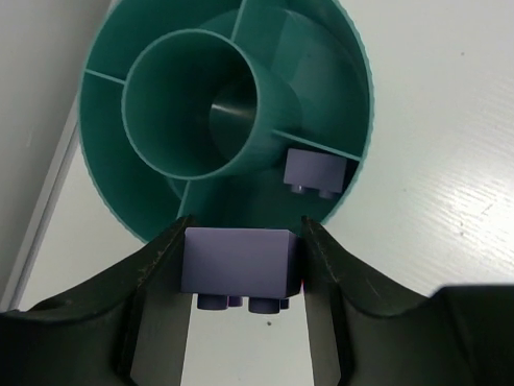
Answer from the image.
camera-relative depth of the lilac brick near <310, 169> versus the small lavender-blue brick near <236, 263>: closer or farther? -> farther
In the frame, are the jaws right or left of the lilac brick near <310, 169>? -> left
Against the small lavender-blue brick near <236, 263>, is the lilac brick near <310, 169> down or up in the picture? -> up
